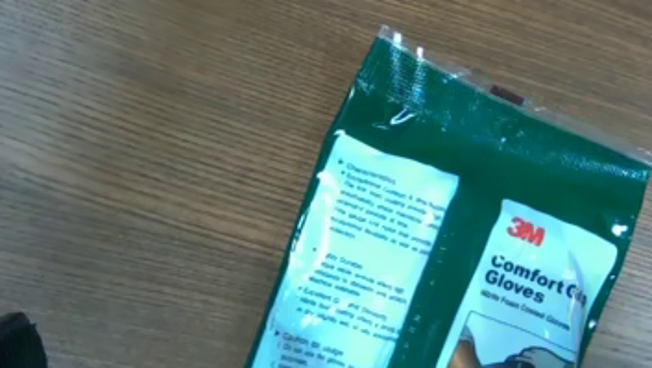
Operator: Give the straight-line distance between the packet at (458,243) and the tool tip. (in cm)
Robot: 14.7
